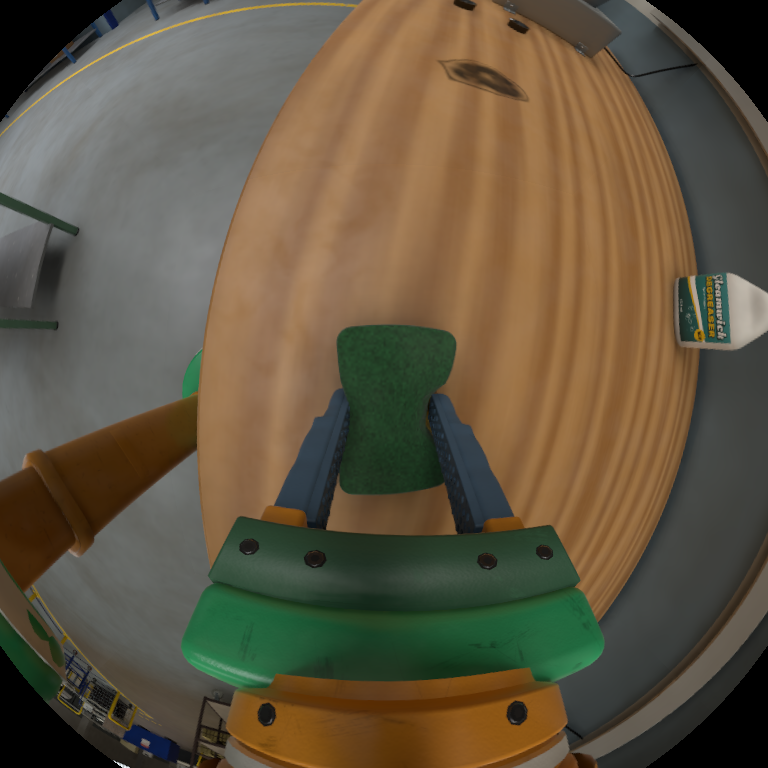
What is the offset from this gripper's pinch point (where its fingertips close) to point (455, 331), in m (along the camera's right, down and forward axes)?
(0.044, -0.047, 0.015)

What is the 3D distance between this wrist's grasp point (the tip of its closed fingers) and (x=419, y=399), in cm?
2.2

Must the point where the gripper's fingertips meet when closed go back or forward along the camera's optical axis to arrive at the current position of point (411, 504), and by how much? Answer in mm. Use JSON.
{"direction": "forward", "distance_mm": 25}

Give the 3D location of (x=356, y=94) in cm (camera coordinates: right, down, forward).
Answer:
(-2.3, -24.6, 14.6)

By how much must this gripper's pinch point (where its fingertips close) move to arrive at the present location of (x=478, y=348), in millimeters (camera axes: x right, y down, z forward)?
(62, -37, 20)

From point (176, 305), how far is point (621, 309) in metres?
1.29

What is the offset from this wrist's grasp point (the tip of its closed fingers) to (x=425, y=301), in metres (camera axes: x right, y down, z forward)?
(0.023, -0.066, 0.009)

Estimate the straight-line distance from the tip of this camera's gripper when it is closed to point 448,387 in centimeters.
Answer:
4.5

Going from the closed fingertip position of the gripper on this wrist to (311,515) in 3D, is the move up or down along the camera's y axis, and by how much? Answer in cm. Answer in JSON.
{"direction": "down", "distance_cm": 2.6}

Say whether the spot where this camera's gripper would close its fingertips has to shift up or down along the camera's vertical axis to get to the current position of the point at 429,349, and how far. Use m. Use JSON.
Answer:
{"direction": "up", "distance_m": 0.030}

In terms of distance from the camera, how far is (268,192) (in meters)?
0.15

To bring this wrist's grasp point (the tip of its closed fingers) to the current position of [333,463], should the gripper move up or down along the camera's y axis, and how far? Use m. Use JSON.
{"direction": "down", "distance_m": 0.018}

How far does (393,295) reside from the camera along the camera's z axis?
6.82 inches

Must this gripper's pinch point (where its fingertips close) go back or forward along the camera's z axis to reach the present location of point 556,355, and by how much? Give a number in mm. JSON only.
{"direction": "forward", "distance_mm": 33}

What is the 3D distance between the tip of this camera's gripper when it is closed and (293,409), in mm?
62

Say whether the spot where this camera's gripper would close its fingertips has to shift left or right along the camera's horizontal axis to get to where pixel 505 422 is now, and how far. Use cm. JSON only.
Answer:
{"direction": "right", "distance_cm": 8.8}

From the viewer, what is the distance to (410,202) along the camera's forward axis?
0.17 metres

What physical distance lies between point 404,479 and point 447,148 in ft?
0.81

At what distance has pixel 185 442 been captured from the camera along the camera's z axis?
1.732 feet

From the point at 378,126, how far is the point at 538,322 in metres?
0.20
